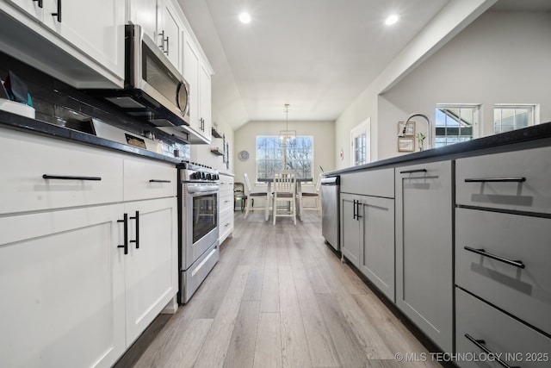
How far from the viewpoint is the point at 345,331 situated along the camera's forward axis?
1.09 m

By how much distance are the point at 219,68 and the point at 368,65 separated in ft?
8.23

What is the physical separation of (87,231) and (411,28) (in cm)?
391

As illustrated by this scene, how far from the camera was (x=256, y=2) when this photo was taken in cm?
243

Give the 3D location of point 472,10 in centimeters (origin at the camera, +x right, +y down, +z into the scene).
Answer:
(199, -175, 218)

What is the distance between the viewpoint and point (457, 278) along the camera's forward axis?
2.56ft

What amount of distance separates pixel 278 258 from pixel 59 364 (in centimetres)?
170

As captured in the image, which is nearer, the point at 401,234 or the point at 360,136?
the point at 401,234

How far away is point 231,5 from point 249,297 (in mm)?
2973

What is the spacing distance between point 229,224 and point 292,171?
1872mm

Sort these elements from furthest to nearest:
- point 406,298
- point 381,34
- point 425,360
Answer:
point 381,34, point 406,298, point 425,360

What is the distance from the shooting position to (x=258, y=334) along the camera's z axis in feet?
3.50

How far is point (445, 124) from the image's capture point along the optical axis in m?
4.14

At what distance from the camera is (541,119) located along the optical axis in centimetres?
386

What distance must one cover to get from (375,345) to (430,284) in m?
0.38

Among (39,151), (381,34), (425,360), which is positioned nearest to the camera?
(39,151)

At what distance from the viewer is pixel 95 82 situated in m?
1.22

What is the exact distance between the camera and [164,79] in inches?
62.7

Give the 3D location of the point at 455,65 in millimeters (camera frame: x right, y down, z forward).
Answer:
(3311, -2181, 3969)

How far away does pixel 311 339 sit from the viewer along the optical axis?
1037 mm

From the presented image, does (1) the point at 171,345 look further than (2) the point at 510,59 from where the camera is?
No

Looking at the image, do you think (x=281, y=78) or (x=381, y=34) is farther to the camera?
(x=281, y=78)

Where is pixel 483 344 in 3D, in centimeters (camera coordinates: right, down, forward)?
(65, 50, 68)
